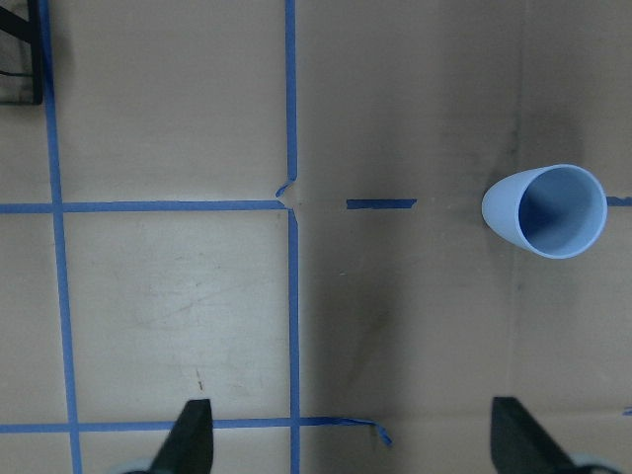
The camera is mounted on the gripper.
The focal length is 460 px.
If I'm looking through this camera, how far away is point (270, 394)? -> 50.0 cm.
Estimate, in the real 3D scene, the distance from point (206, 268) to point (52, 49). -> 26.3 cm.
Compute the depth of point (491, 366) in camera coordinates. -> 50.6 cm.
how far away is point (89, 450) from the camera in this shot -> 50.0 cm.
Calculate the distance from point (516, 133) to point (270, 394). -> 38.3 cm.
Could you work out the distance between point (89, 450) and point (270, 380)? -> 21.4 cm.
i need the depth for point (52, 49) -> 44.8 cm.
